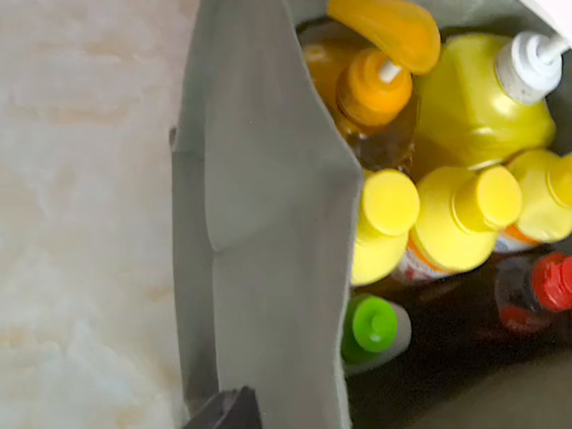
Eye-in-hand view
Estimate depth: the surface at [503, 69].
approximately 0.289 m
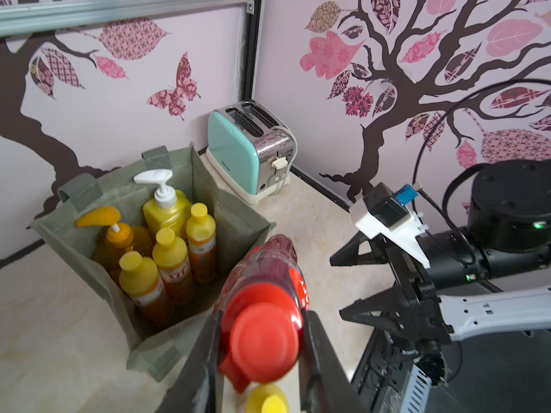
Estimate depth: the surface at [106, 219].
approximately 0.306 m
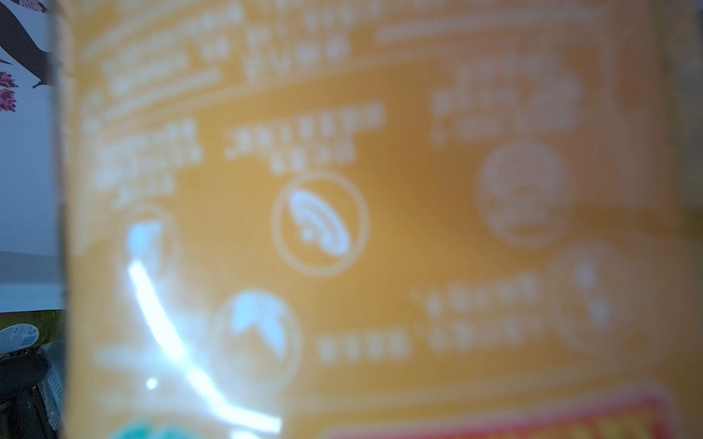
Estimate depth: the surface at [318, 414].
approximately 0.060 m
